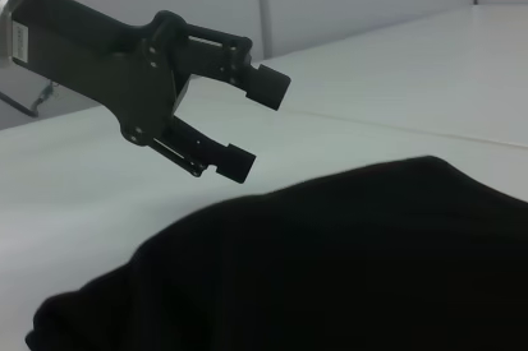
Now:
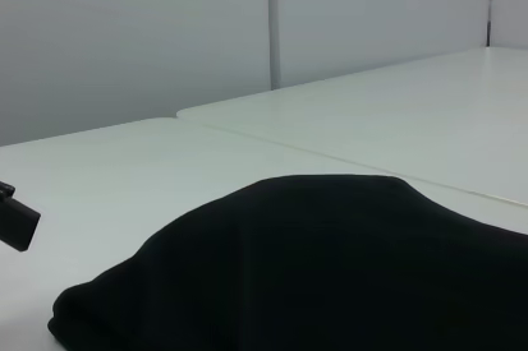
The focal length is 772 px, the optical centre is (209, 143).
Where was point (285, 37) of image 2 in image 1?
[276, 7]
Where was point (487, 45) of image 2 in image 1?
[475, 3]
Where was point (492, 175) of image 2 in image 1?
[488, 122]
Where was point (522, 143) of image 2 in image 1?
[515, 91]
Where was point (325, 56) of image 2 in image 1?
[316, 24]
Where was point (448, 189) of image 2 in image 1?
[446, 137]
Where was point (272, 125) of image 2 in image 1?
hidden
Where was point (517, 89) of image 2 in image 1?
[507, 43]
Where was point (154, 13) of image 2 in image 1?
out of view
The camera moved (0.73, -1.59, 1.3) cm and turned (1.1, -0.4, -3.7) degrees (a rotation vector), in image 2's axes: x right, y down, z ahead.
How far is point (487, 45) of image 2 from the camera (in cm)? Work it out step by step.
In image 1: (475, 3)
Lens distortion: small
With the camera's turn undone = (475, 3) rotated by (-1.1, 0.4, 3.7) degrees = (488, 36)
Parallax in y = 36 - 45 = -9 px, too small to triangulate
Estimated depth ~ 121.6 cm
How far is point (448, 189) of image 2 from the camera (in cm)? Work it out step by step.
In image 1: (446, 137)
Lens distortion: small
With the camera's turn undone = (446, 137) rotated by (-1.1, 0.4, 3.7) degrees = (451, 167)
Parallax in y = 167 - 189 = -22 px
Pixels from centre = 167 - 143 = 24 px
Depth = (focal length * move down - pixels from centre * move ahead) / parallax = (772 * (-1.59) - 24 * 1.3) / (-22) = (-1227.48 - 31.2) / (-22) = -1258.68 / (-22) = 57.2 cm
